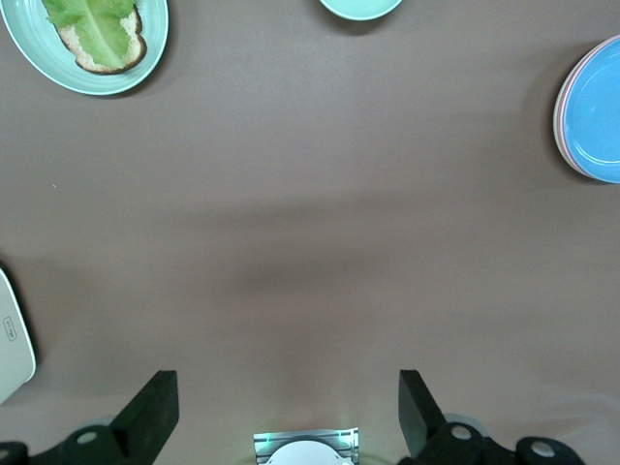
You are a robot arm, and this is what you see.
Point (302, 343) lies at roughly 0.629 m from the camera.
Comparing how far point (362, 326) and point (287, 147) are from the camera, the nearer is point (287, 147).
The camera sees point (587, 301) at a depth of 0.628 m.
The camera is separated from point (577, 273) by 0.612 m.
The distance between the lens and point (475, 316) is 0.627 m.
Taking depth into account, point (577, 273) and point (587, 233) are 0.068 m apart.
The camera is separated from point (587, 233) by 0.593 m.
